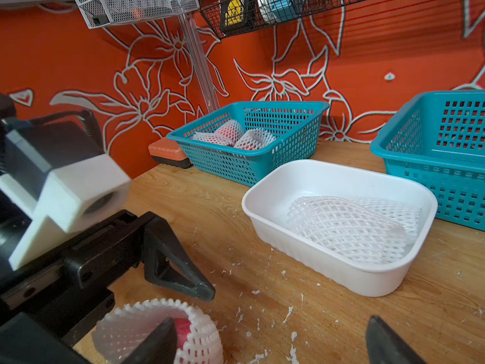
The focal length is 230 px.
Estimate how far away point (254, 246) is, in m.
0.37
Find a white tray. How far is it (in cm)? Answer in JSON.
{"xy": [303, 177], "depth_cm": 44.1}
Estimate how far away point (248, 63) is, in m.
0.73
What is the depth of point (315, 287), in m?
0.29
